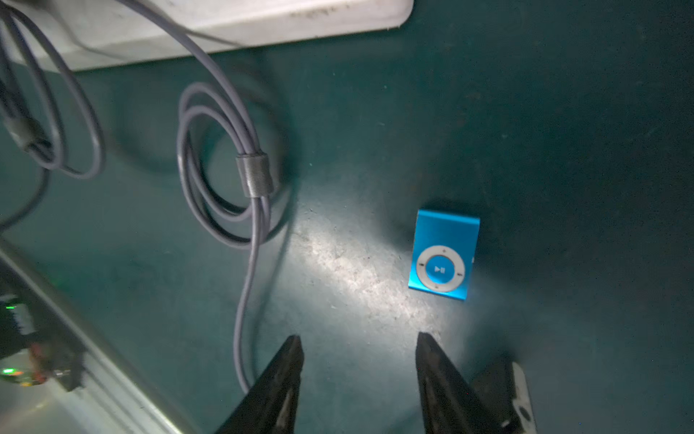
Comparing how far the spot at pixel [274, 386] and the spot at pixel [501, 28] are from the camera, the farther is the spot at pixel [501, 28].
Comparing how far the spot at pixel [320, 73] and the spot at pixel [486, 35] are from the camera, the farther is the spot at pixel [320, 73].
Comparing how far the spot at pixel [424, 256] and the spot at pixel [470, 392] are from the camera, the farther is the spot at pixel [424, 256].
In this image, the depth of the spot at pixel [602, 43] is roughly ten centimetres.
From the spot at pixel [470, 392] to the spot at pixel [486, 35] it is thirteen centimetres.
